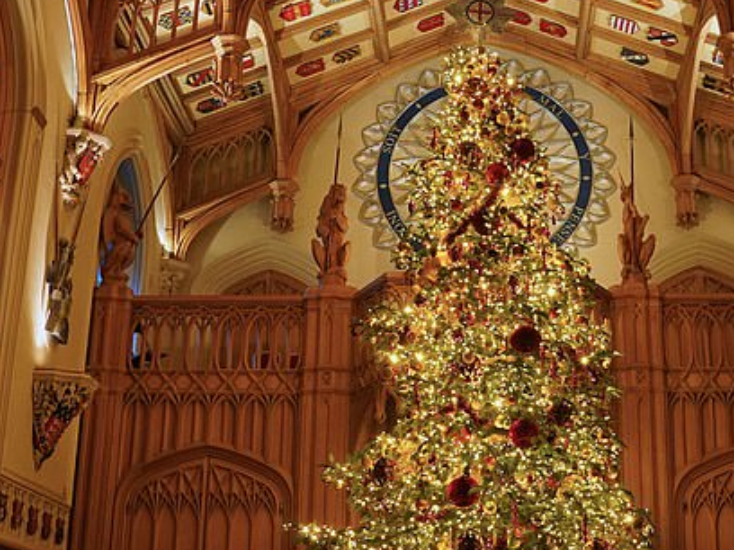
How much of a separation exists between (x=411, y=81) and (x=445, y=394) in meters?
10.8

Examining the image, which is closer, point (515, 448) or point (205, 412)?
point (515, 448)

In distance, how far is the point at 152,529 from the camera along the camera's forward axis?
14842 mm

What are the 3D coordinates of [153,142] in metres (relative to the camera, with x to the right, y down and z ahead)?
(-3.11, -1.95, 17.98)

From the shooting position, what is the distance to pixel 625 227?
52.0 ft

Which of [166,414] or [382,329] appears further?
[166,414]

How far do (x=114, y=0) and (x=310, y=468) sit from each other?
6.25m

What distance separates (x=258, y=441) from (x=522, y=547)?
6297 millimetres

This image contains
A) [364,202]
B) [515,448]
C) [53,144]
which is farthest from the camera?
[364,202]

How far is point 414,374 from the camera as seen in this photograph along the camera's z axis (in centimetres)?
1011

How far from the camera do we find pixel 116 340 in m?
15.5

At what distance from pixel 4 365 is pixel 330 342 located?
13.3 ft

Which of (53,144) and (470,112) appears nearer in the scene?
(470,112)

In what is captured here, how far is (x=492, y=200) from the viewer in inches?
411

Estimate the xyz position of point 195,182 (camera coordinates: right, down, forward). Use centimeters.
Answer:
(-269, -147, 1925)

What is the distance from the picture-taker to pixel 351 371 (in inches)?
594

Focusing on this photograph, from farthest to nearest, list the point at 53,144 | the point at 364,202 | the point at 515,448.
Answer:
the point at 364,202
the point at 53,144
the point at 515,448

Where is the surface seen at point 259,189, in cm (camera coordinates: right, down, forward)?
(-166, -135, 1908)

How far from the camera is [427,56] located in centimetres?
1982

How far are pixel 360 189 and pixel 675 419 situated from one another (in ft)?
22.9

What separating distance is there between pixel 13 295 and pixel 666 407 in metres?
7.70

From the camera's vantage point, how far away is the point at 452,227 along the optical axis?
1041 cm

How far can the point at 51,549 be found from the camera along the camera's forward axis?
45.4 ft
